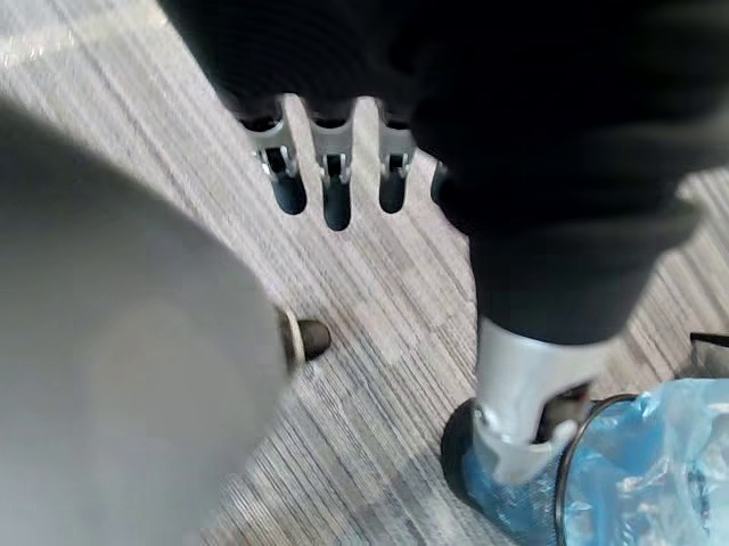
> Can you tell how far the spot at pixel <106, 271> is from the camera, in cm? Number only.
13.2
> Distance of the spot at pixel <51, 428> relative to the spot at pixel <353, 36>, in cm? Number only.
15.1
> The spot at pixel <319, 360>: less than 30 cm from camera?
no
